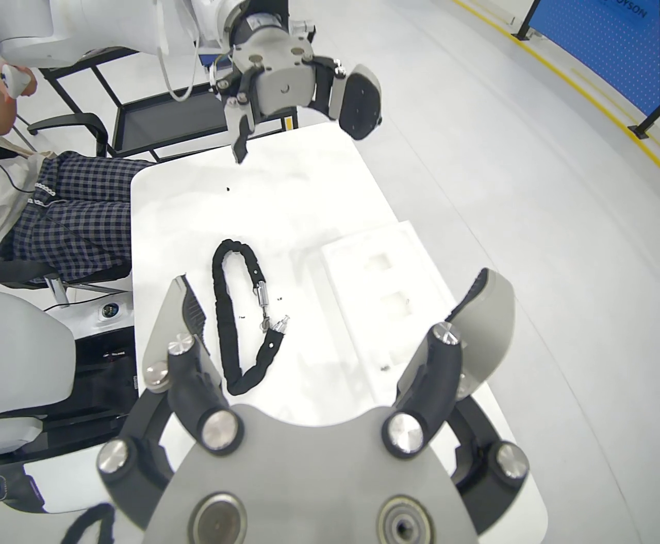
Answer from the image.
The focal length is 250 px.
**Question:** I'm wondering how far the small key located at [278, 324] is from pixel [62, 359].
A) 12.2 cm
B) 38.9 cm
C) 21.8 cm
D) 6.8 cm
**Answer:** B

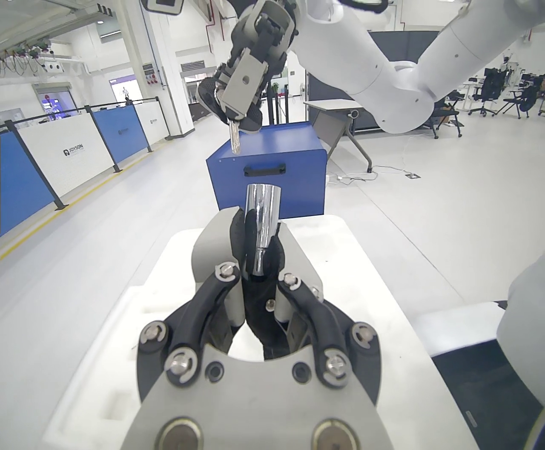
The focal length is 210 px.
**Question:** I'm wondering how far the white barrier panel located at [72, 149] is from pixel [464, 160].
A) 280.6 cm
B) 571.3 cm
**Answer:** B

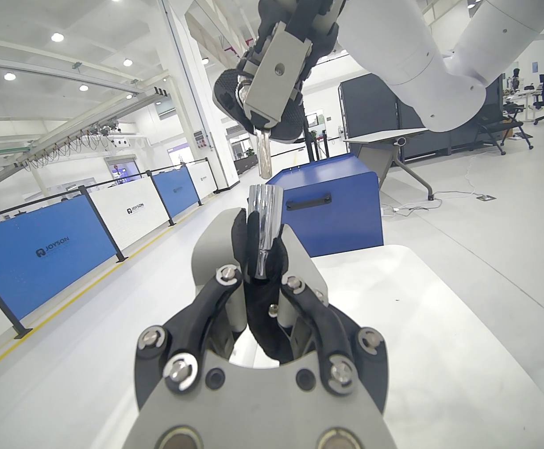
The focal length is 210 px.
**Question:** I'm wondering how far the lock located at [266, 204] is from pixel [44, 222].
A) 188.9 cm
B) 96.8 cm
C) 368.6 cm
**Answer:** C

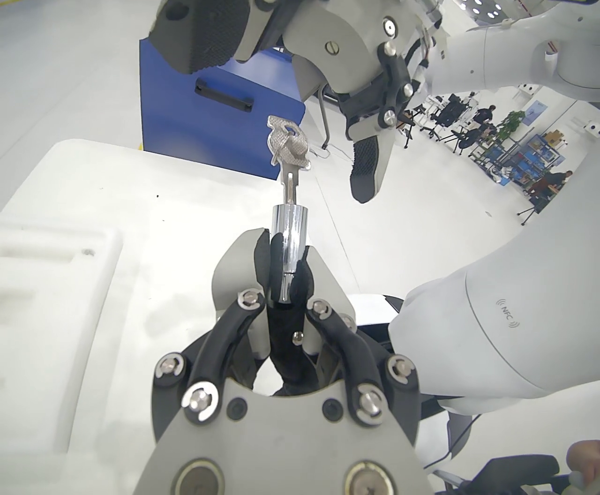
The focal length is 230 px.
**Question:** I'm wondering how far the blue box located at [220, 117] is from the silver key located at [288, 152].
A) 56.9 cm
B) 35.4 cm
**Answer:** A

